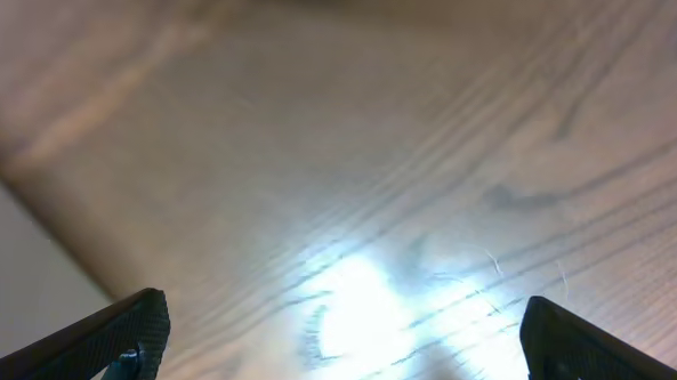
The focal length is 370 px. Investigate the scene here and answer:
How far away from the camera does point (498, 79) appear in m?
0.217

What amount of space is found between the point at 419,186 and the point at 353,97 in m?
0.069

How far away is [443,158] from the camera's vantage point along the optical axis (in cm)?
23.0

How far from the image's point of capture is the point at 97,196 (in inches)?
9.60

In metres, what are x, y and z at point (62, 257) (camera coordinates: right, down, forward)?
(-0.186, 0.045, 0.247)

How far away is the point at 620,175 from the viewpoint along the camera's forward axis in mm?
228

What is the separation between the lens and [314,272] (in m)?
0.252

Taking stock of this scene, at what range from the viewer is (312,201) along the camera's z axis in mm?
240

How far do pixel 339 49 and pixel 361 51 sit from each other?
0.042 feet

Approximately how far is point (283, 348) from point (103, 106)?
0.661 feet

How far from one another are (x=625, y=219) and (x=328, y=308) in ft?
0.664

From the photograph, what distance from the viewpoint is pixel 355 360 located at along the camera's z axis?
10.52 inches

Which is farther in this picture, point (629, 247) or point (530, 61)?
point (629, 247)

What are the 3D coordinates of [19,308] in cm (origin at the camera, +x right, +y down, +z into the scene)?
(-17.8, 6.6, 20.5)

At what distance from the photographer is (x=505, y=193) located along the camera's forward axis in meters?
0.234

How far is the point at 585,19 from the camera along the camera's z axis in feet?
0.680

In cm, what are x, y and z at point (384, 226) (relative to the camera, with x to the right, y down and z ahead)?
(3.0, 2.4, 24.2)

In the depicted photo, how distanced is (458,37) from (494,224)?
11.8cm

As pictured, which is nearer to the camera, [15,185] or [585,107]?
[585,107]

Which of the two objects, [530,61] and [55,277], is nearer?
[530,61]

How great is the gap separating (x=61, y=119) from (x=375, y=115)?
0.648 ft
